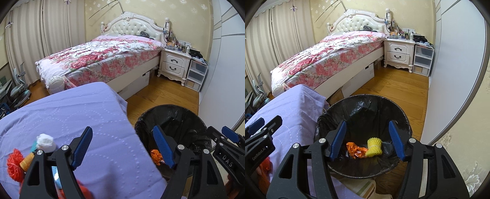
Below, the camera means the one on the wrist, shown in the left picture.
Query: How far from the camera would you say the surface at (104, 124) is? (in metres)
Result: It's 0.195 m away.
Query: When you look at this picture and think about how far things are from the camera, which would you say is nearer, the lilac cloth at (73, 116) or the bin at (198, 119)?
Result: The lilac cloth is in front.
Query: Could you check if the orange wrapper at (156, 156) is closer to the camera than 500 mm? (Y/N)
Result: Y.
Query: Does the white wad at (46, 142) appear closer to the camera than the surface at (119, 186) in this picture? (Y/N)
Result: N.
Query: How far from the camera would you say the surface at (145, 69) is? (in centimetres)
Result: 124.3 cm, roughly.
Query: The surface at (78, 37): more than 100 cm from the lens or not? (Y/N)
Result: Y.
